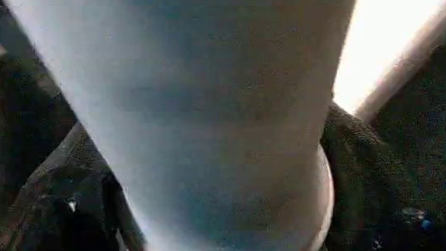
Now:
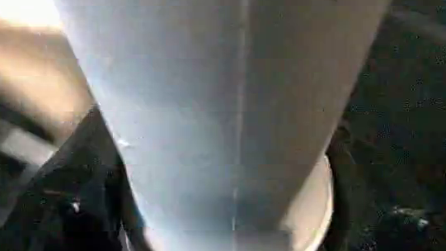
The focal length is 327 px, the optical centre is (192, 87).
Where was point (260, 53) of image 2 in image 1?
moved
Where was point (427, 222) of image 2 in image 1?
on the gripper
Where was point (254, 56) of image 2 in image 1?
moved
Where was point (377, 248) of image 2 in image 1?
on the gripper
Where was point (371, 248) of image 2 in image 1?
on the gripper
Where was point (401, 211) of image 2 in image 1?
on the gripper
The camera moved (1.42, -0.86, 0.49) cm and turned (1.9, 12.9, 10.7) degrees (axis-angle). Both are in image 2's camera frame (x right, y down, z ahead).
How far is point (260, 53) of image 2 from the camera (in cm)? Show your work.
Match in image 1: it moved, so can't triangulate
Estimated depth ≈ 4.5 cm
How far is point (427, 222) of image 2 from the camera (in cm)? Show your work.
Match in image 1: it moves with the camera, so can't triangulate
Estimated depth ≈ 5.8 cm
